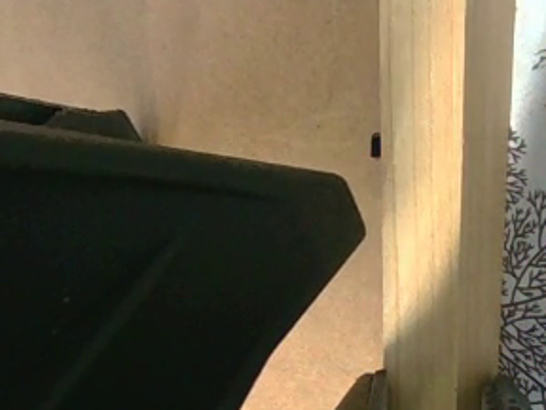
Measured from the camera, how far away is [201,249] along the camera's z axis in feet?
0.363

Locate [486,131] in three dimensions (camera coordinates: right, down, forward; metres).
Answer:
(0.033, -0.011, 0.124)

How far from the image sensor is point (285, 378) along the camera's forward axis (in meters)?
0.178

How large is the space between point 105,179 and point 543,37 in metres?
0.069

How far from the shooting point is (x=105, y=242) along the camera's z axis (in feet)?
0.331

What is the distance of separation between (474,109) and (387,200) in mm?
20

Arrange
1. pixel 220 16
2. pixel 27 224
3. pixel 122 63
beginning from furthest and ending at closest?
1. pixel 122 63
2. pixel 220 16
3. pixel 27 224

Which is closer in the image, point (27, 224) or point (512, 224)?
point (27, 224)

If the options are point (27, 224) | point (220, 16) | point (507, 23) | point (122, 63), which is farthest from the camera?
point (122, 63)

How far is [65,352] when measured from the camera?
0.326ft

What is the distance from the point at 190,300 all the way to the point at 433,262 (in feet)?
0.130

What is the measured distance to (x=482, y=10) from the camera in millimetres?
119

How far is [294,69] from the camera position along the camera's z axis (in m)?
0.151

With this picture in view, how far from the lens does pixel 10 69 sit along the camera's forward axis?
217 mm

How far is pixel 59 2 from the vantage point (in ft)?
0.650

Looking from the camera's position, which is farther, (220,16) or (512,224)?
(220,16)

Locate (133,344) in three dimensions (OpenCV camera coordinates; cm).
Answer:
(-1.7, 1.7, 10.5)

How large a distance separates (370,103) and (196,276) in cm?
4.8

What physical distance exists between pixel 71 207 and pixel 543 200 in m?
0.074

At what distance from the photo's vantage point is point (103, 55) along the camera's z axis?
19.0 centimetres

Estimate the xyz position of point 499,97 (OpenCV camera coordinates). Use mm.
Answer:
(35, -17, 125)

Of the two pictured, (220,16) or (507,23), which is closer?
(507,23)

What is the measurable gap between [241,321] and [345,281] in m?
0.045
